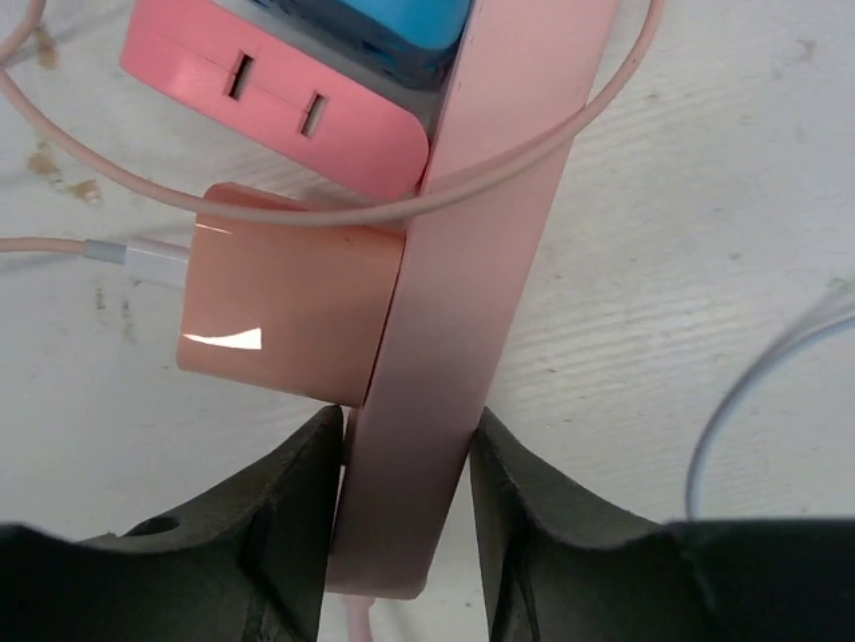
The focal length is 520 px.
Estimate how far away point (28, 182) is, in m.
0.150
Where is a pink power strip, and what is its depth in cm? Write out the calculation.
Position in the image: (191, 50)
Endpoints: (253, 138), (298, 51)
Apparent size = √((298 − 253)² + (138 − 51)²) = 98 px
Real size ≈ 1.7 cm
Distance from the camera = focal length × real size ÷ apparent size = 520 × 1.7 ÷ 98 = 9.0 cm
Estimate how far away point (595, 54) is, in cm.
9.9
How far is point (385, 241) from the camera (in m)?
0.108
